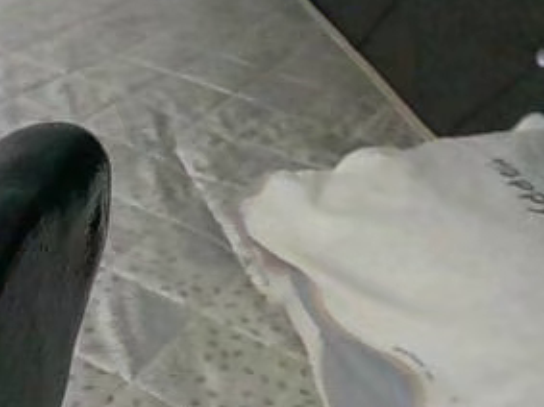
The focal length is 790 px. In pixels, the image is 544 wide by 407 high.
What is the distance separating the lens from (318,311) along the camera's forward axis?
584 millimetres

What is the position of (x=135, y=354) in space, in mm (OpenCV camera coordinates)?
(-109, 119, 642)

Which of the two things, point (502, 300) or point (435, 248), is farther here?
point (435, 248)

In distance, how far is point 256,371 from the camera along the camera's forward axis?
64.6 centimetres

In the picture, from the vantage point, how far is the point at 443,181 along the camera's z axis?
62.8 cm

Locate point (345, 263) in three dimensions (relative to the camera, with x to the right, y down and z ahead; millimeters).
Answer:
(54, 44, 589)

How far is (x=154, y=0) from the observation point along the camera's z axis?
48.65 inches

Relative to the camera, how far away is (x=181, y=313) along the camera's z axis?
684mm

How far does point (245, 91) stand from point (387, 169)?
1.328ft

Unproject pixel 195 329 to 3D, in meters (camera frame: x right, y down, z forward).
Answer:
(-0.065, 0.104, 0.672)

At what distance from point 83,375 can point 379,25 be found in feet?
2.25

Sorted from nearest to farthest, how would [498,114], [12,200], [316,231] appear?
[12,200] → [316,231] → [498,114]

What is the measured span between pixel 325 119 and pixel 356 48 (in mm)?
231

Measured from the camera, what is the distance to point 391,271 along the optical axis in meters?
0.57

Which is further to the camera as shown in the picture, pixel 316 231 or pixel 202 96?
pixel 202 96

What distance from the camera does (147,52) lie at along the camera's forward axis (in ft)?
3.54

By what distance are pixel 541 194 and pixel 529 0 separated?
0.29 m

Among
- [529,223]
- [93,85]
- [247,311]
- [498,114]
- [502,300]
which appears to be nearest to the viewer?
[502,300]

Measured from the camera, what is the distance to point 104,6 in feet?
3.90

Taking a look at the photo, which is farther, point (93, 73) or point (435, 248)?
point (93, 73)

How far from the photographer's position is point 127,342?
0.65m

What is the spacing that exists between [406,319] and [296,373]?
15.1 centimetres

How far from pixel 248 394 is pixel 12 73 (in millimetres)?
565
